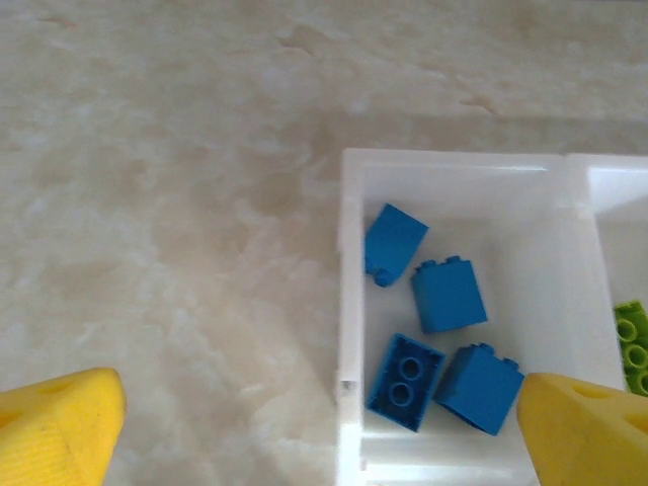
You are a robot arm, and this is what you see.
I need to center on the lime green lego at (635, 344). Shift left or right?
A: left B: right
Answer: B
camera to the lime green lego at (635, 344) distance pls
A: 42.2 inches B: 9.7 inches C: 20.2 inches
Answer: B
